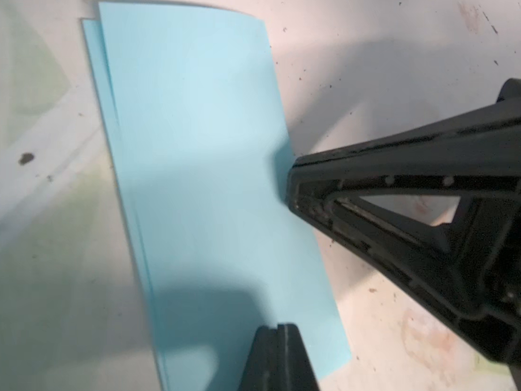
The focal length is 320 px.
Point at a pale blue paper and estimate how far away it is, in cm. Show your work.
Location: (227, 254)
Edges: (125, 215), (279, 181)
Size in the image = sqrt((279 - 125)**2 + (215 - 181)**2) = 158 px
Physical size ~ 5.0 cm
Depth = focal length * physical size / size in the image = 320 * 5.0 / 158 = 10.1 cm
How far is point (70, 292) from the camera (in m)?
0.078
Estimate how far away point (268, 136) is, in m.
0.117
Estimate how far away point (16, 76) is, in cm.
8.3
